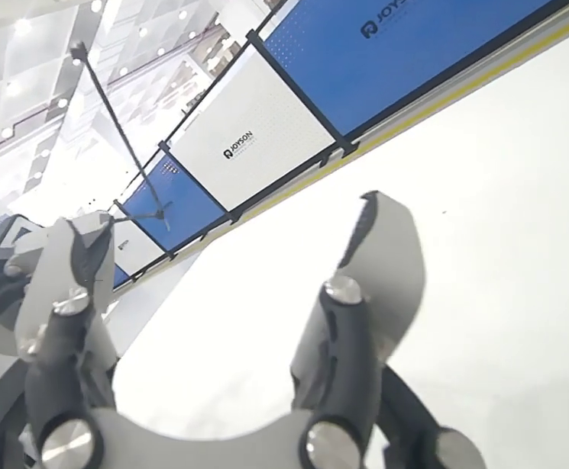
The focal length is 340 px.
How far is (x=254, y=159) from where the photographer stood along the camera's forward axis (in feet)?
7.870

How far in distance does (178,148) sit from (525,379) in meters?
2.610

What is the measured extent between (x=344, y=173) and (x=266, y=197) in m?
2.067

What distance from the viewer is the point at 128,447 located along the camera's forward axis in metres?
0.057

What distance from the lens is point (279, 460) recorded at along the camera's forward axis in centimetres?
6.0

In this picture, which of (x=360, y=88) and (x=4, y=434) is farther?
(x=360, y=88)

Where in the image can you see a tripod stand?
(107, 109)

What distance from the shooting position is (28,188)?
180.66 inches

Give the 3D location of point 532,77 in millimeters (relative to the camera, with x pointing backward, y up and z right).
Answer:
(-364, 156, 236)

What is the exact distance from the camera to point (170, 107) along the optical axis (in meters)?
5.382

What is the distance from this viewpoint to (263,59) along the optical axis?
77.77 inches

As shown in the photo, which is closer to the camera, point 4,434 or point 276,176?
point 4,434

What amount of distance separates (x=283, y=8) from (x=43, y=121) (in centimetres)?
455.1

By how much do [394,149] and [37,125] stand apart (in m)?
5.738

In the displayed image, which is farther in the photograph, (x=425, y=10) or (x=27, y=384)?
(x=425, y=10)

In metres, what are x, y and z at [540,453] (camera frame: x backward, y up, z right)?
(-0.157, -0.084, 0.097)

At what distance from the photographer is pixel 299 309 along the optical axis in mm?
335

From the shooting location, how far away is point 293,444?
6.3 cm
